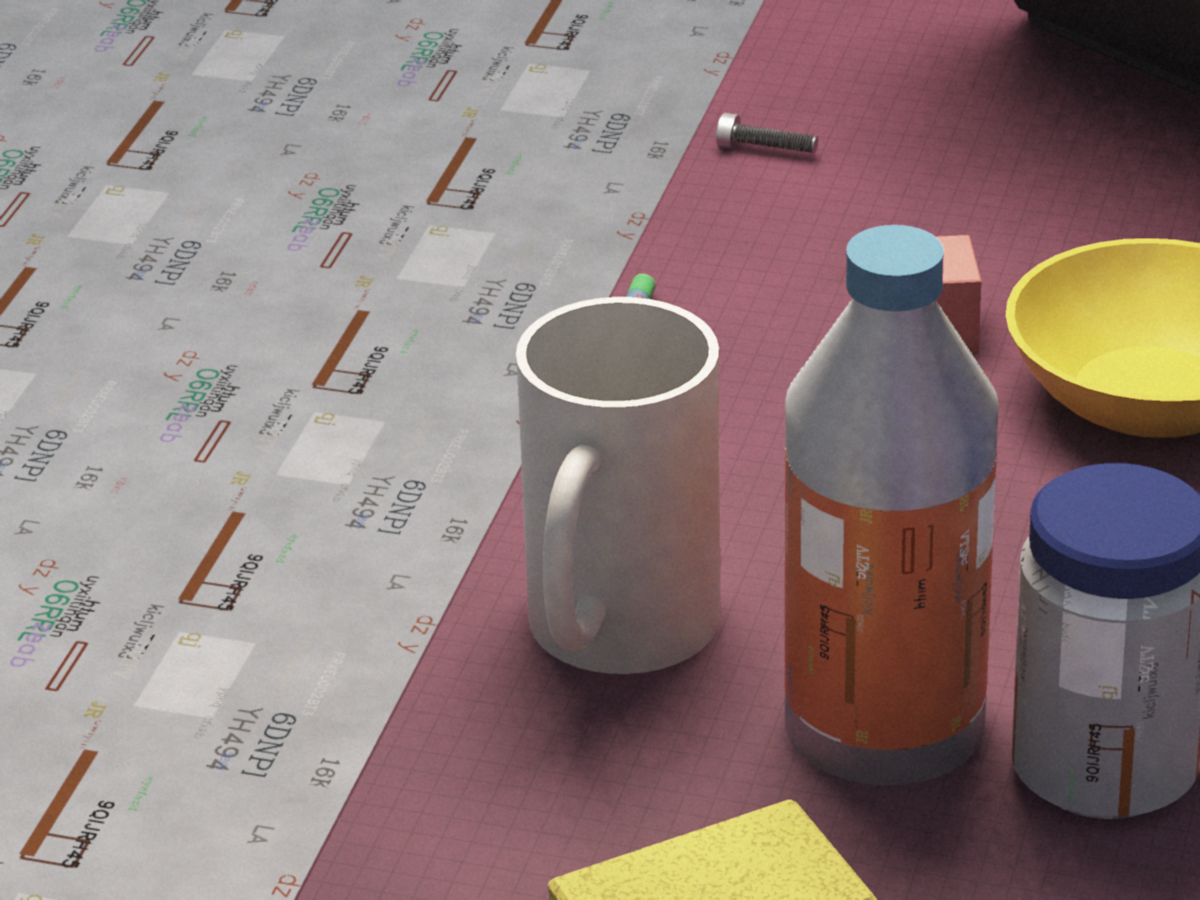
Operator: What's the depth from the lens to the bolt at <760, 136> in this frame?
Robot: The distance from the camera to the bolt at <760, 136> is 5.1 feet.
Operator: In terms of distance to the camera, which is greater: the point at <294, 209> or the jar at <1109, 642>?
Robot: Of the point at <294, 209> and the jar at <1109, 642>, the one farther from the camera is the point at <294, 209>.
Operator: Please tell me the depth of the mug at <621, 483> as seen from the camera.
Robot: The mug at <621, 483> has a depth from the camera of 4.0 feet.
